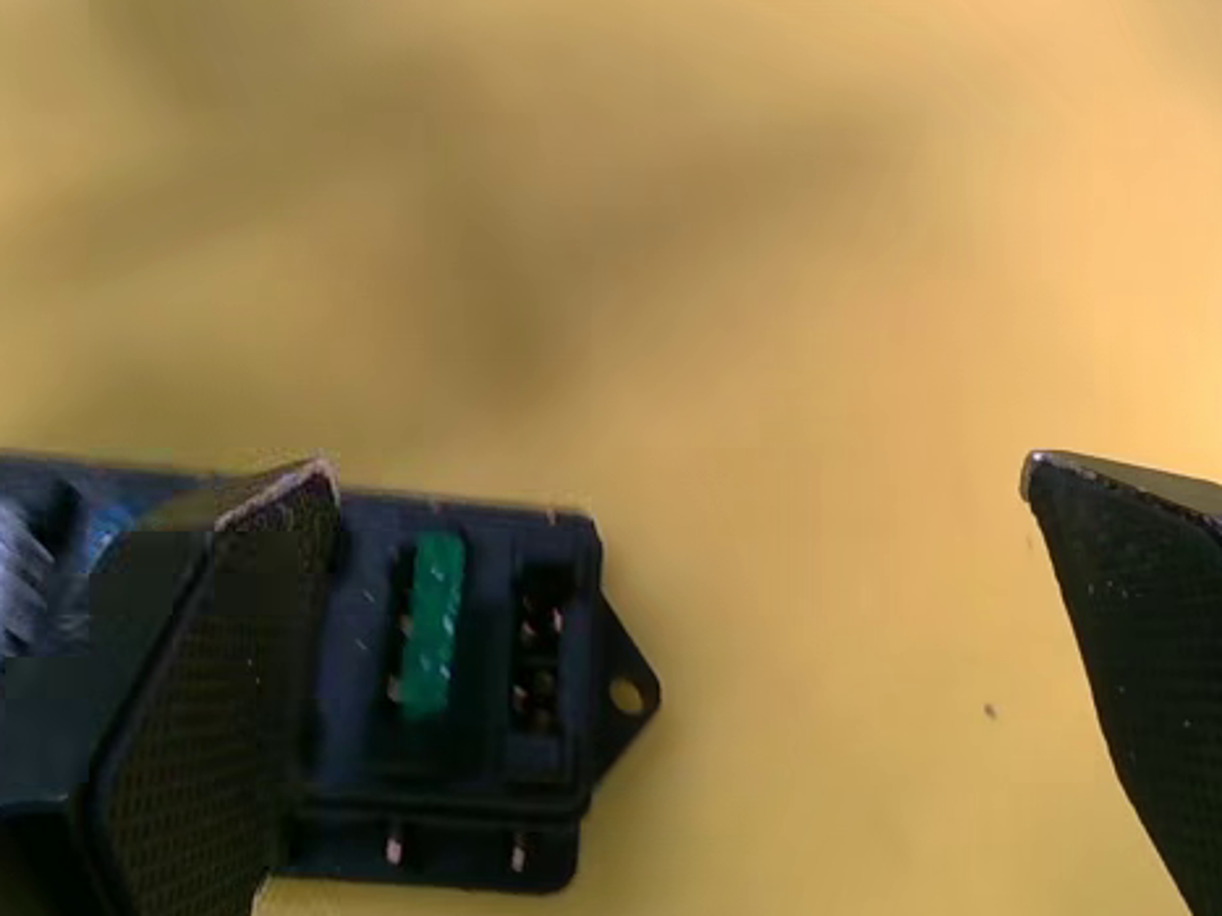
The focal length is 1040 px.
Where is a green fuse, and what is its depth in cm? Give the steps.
Pixel: (438, 574)
Endpoints: (422, 717), (444, 533)
Apparent span = √((444 − 422)² + (717 − 533)²) = 185 px
Real span ≈ 2.2 cm
Depth = focal length × real span / apparent span = 1040 × 2.2 / 185 = 12.4 cm
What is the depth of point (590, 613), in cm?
13.0
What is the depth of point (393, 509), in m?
0.129
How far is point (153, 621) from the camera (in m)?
0.066
